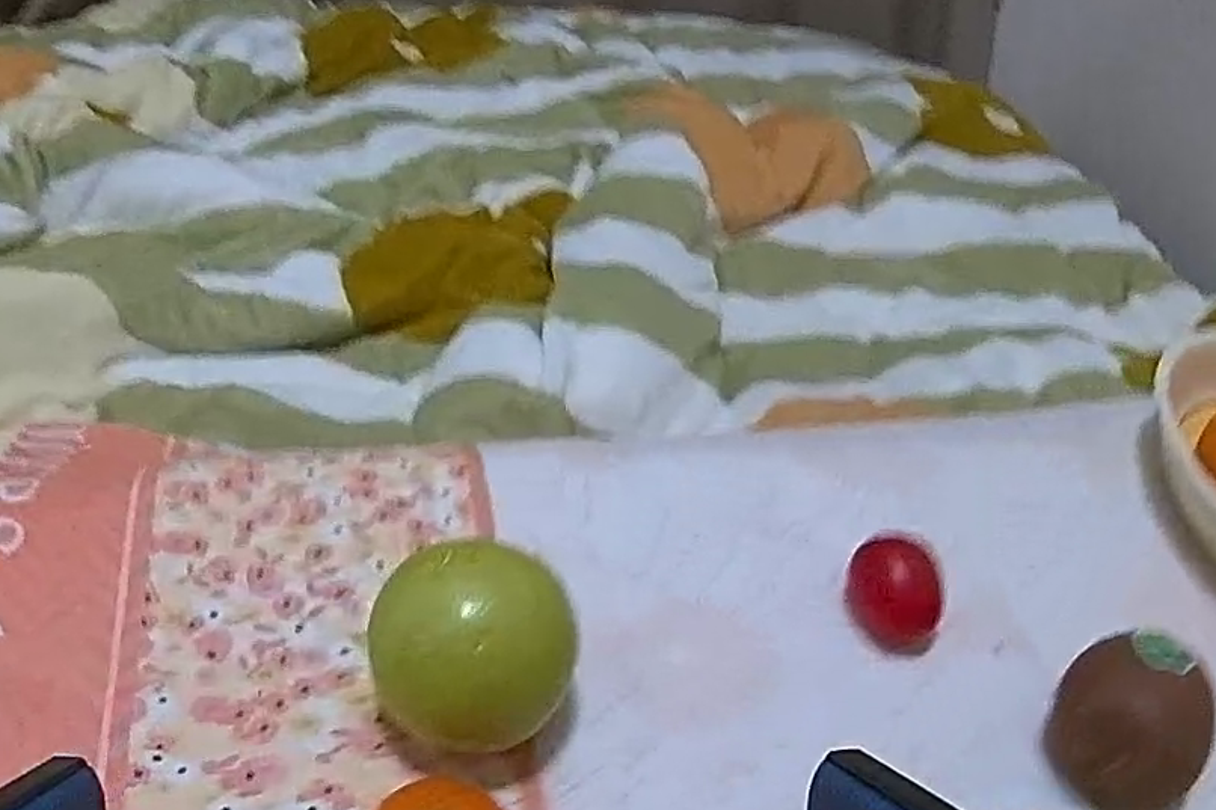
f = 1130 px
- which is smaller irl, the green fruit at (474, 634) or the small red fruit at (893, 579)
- the small red fruit
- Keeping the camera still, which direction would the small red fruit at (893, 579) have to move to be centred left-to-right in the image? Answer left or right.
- left
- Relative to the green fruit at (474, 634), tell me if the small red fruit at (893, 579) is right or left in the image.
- right
